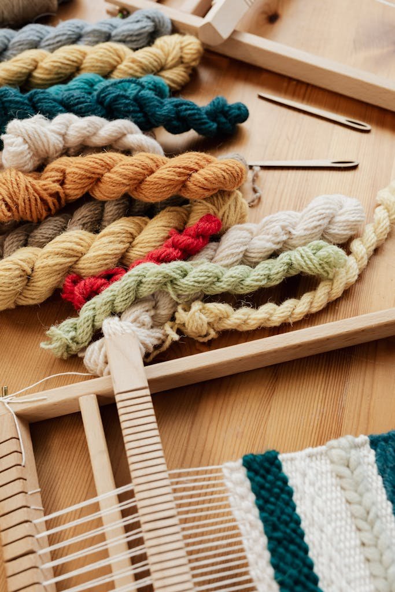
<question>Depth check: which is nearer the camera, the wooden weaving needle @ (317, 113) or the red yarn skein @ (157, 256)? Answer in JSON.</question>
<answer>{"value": "red yarn skein"}</answer>
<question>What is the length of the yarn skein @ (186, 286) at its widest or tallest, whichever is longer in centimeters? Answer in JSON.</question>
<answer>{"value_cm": 18.8}</answer>
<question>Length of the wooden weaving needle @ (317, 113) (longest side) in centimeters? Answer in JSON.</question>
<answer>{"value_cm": 8.8}</answer>
